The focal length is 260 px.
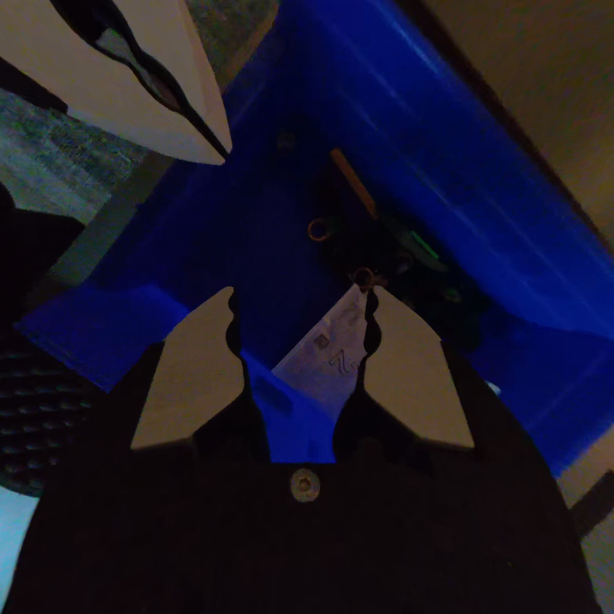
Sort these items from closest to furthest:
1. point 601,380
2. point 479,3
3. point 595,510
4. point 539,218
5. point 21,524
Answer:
point 539,218
point 601,380
point 479,3
point 21,524
point 595,510

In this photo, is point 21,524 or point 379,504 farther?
point 21,524

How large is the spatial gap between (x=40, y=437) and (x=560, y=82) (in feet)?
1.606

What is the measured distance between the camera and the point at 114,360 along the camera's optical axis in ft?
0.461

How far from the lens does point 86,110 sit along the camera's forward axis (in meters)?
0.091

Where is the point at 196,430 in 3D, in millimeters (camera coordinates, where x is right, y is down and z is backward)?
(-27, 30, -62)

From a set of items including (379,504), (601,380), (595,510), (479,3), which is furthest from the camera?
(595,510)

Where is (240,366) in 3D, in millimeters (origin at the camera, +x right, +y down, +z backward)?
(-20, 18, -79)

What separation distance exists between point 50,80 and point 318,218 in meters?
0.161

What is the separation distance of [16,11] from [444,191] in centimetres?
19.5

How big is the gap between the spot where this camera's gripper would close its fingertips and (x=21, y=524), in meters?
0.338

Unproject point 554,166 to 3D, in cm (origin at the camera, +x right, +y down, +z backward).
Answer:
(19.5, -11.1, -20.3)

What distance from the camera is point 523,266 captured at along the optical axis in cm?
16.9

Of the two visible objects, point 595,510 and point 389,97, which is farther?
point 595,510

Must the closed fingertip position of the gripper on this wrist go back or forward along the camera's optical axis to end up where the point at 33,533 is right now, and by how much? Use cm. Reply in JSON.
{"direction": "back", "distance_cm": 9.7}

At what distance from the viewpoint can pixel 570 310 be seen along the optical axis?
171 mm

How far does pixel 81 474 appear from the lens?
0.054 meters

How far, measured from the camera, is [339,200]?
21.9 centimetres

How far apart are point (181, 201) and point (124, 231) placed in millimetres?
40

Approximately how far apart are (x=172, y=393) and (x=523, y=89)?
11.73 inches

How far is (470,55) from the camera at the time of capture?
0.185m

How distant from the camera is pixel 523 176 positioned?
0.403ft

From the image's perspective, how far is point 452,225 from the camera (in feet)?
0.607

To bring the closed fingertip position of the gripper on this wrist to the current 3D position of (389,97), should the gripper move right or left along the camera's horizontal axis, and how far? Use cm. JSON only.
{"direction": "right", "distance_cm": 4.6}

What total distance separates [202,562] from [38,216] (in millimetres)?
481

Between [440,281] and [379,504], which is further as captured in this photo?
[440,281]

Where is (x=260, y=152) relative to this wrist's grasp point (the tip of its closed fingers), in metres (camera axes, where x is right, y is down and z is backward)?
(-0.035, -0.113, -0.062)
